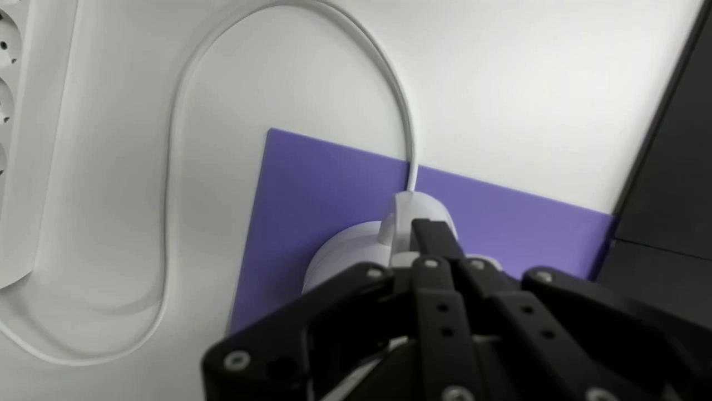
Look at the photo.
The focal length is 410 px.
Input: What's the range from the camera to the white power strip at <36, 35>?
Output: 279 mm
